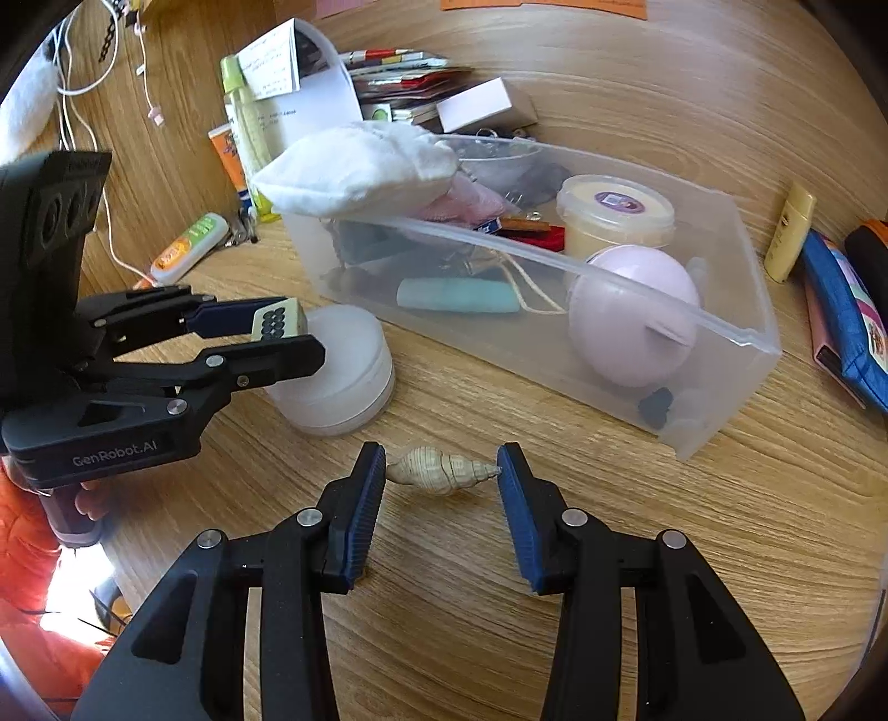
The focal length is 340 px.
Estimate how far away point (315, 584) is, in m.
0.06
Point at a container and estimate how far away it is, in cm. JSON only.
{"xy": [605, 211], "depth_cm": 14.5}
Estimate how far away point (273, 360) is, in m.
0.12
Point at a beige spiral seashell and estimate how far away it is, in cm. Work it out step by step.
Position in the image: (430, 469)
Opposite edges: (436, 495), (448, 454)
Apparent size = √((448 − 436)² + (495 − 454)²) = 43 px
Real size ≈ 1.5 cm
Depth = focal length × real size ÷ apparent size = 340 × 1.5 ÷ 43 = 11.9 cm
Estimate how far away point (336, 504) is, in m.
0.08
